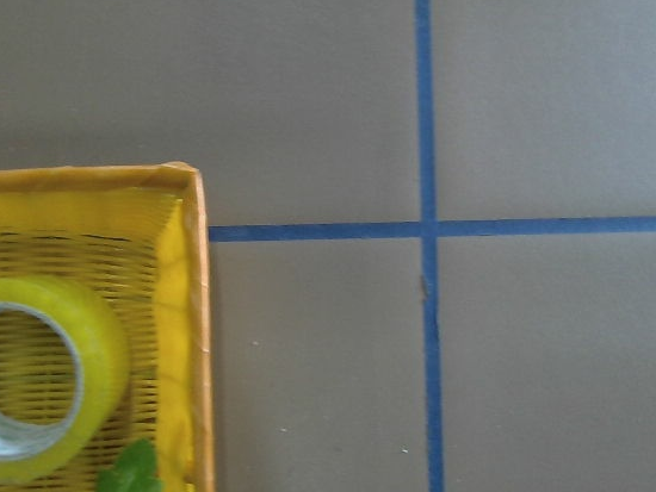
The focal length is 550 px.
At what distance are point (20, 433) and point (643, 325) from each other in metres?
0.392

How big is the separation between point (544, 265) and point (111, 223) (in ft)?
0.891

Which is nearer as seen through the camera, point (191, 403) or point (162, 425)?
point (191, 403)

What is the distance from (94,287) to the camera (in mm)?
337

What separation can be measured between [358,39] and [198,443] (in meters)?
0.259

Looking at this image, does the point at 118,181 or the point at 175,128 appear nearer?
the point at 118,181

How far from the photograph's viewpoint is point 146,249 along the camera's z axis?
1.103ft

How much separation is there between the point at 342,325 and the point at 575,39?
0.787 ft

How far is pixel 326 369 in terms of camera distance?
13.84 inches

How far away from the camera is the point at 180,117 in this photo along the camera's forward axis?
0.346 meters

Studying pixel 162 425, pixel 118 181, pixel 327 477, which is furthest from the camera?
pixel 327 477

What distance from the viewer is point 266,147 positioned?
1.145 ft

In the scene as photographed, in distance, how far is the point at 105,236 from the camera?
33.2 centimetres

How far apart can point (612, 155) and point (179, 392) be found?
12.14 inches

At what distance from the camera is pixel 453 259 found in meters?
0.357

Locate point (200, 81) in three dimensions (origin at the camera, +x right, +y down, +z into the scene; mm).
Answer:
(-80, -104, 347)

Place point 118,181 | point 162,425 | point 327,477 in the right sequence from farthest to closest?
1. point 327,477
2. point 162,425
3. point 118,181

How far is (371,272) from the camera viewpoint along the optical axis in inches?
13.92

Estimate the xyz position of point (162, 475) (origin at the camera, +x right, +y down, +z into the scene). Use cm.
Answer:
(-9.7, 13.5, 32.1)

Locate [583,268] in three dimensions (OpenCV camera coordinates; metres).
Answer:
(0.166, 0.015, 0.363)

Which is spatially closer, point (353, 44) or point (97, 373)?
point (97, 373)

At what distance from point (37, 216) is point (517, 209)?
292mm

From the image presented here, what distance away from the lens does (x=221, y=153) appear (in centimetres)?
34.7
